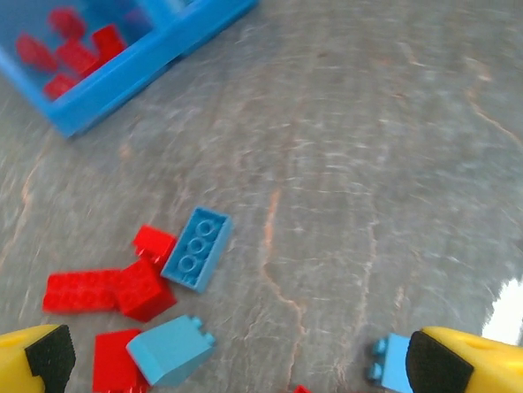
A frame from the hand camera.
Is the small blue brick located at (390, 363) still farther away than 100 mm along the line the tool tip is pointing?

no

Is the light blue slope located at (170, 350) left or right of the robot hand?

Horizontally, the light blue slope located at (170, 350) is offset from the gripper to the left.

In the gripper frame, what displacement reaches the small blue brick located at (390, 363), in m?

The fingertips will meet the small blue brick located at (390, 363) after a gripper-frame move of 0.09 m to the right, 0.10 m down and 0.08 m forward.

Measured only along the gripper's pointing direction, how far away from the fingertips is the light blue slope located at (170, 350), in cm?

Depth-wise, along the approach, the light blue slope located at (170, 350) lies in front of the fingers by 9 cm.

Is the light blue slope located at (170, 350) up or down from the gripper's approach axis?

In gripper coordinates, the vertical direction toward the light blue slope located at (170, 350) is down.

